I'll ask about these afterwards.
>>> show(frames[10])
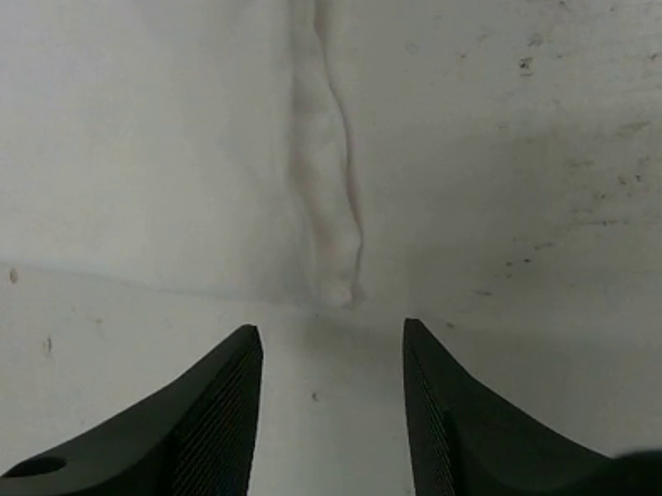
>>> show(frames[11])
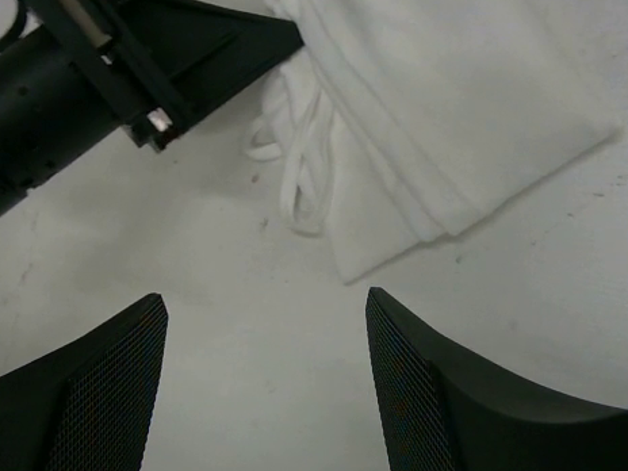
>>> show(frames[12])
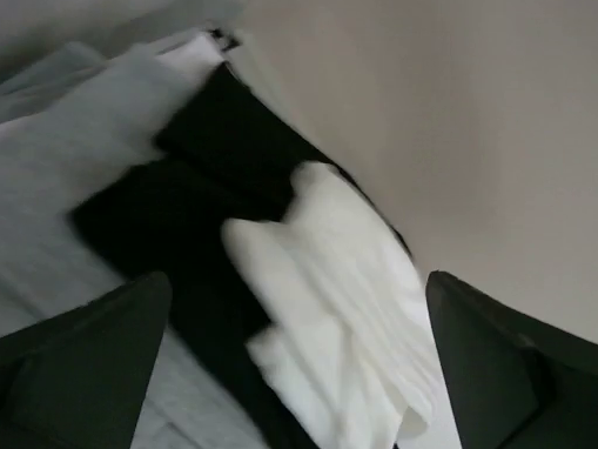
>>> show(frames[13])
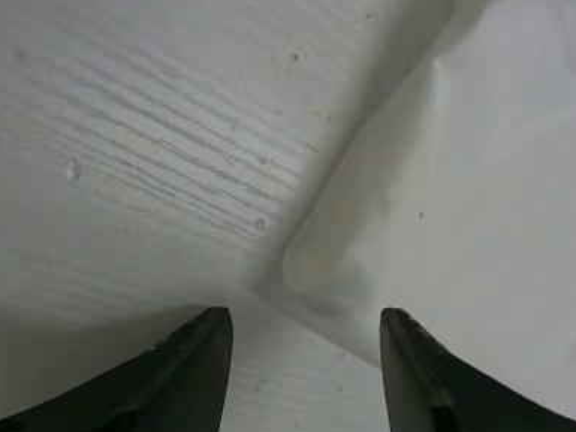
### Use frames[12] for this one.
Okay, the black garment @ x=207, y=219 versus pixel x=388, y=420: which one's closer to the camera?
the black garment @ x=207, y=219

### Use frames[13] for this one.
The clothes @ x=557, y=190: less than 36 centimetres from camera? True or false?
true

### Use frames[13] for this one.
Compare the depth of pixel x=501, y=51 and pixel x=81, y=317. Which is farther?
pixel x=501, y=51

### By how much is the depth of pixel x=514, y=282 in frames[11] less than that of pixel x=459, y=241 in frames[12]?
18.2 centimetres

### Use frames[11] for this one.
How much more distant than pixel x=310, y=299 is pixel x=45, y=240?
15.5 centimetres

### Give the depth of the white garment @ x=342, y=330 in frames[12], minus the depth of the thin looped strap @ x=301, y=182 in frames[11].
-4.1 centimetres

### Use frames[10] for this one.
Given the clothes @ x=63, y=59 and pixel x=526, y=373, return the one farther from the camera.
the clothes @ x=63, y=59

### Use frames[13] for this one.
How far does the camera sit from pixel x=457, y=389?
8.6 centimetres

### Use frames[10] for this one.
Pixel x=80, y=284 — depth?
21.6 centimetres

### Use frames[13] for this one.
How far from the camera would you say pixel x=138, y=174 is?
13.8 centimetres

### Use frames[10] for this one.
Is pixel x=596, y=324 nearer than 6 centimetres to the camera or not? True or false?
false

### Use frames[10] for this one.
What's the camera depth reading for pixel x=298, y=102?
15.9 centimetres

